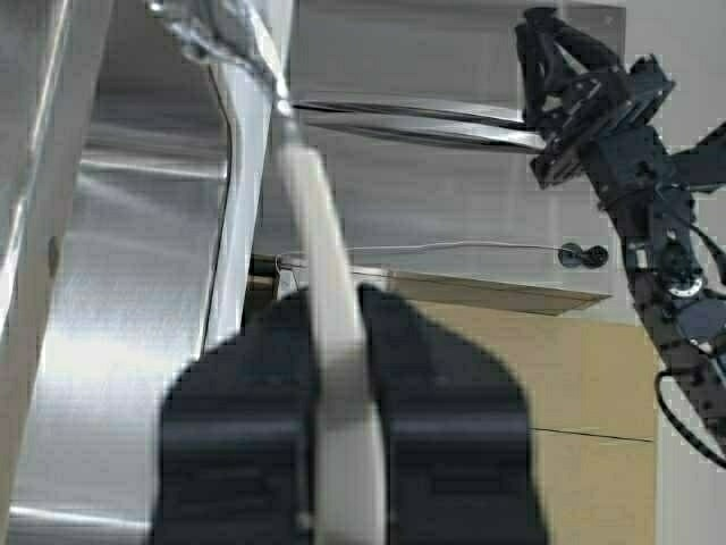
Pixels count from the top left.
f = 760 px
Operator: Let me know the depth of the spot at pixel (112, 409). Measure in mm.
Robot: Close to 604 mm.
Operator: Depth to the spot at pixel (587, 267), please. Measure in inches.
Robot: It's roughly 62.8 in from the lens.
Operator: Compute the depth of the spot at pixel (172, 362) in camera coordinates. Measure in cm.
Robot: Depth: 62.4 cm.
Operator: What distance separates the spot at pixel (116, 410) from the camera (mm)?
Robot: I'd estimate 605 mm.
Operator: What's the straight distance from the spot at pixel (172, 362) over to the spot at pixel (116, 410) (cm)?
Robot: About 5.8 cm, straight-line.
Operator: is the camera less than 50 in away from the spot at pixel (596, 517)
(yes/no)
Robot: no
